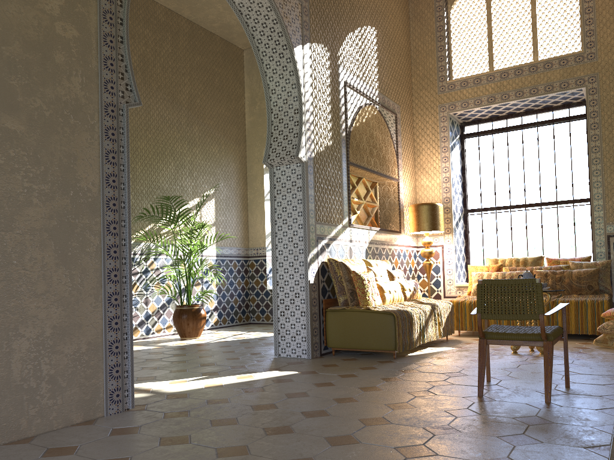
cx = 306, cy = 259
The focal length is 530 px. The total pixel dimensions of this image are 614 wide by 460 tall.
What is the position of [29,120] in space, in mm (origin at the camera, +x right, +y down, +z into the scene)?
(-2402, -1210, 4599)

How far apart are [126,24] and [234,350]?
5.80 meters

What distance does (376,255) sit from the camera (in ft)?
34.6

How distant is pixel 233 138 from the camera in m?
14.9

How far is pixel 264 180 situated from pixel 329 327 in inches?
294

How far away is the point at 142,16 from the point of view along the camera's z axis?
1230 cm

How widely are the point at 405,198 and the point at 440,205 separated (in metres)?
0.91

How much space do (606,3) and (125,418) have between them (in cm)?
1158

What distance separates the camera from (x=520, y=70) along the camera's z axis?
37.5 ft

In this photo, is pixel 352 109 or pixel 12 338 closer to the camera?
pixel 12 338

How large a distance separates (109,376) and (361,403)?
2.49m

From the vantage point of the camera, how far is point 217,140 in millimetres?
14342

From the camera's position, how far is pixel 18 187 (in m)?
4.49

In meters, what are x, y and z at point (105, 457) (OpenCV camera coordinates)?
(-1.48, 1.46, 3.91)

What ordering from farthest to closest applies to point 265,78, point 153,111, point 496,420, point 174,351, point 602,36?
point 153,111, point 602,36, point 174,351, point 265,78, point 496,420

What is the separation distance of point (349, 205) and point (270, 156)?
6.09 ft

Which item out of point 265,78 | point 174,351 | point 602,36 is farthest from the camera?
point 602,36

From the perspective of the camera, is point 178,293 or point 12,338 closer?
point 12,338

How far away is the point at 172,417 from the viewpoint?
5.01 meters

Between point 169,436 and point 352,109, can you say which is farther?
point 352,109

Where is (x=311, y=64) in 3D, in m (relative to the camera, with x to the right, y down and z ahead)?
(0.07, -3.21, 8.73)

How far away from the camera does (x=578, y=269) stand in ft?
34.0

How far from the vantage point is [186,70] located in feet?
44.2
